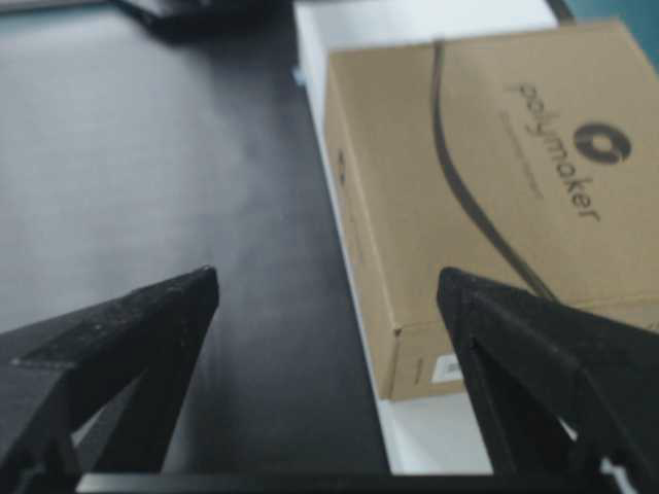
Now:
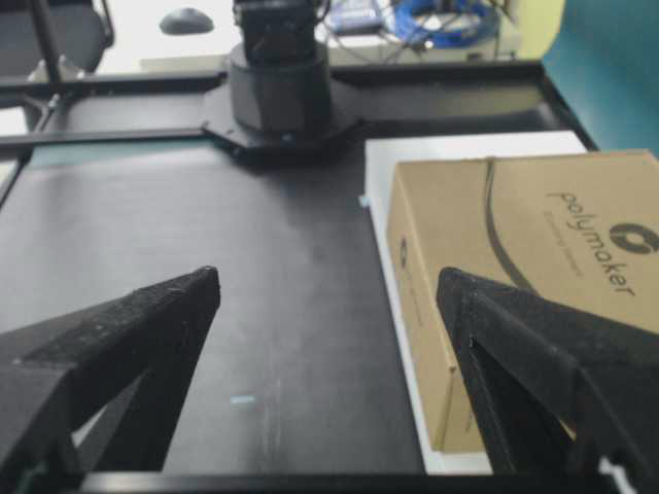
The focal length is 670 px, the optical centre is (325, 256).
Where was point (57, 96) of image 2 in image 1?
out of view
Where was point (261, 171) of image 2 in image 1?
[178, 42]
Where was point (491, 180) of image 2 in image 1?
[440, 72]
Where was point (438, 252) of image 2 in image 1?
[379, 181]
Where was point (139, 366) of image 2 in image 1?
on the gripper
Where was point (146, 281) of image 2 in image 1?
[58, 196]
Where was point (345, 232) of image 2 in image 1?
[280, 117]
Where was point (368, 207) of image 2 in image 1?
[303, 84]
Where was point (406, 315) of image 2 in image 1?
[348, 237]
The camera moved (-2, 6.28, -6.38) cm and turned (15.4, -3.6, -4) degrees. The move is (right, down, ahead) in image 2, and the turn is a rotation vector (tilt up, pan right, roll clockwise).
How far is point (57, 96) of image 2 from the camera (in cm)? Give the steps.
In image 1: out of view, so can't triangulate
Depth by eye: about 92.9 cm
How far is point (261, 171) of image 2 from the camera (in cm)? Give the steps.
In image 1: (178, 42)
Lens distortion: small
Without the rotation = (178, 42) rotated by (-15.4, 3.6, 4) degrees = (236, 222)
Parallax in y = 222 - 171 = 51 px
Pixels from centre = 222 - 256 = -34 px
Depth = (focal length * move down - pixels from centre * move ahead) / parallax = (670 * 6.28 - (-34) * (-6.38)) / 51 = (4207.6 - 216.92) / 51 = 3990.68 / 51 = 78.2 cm
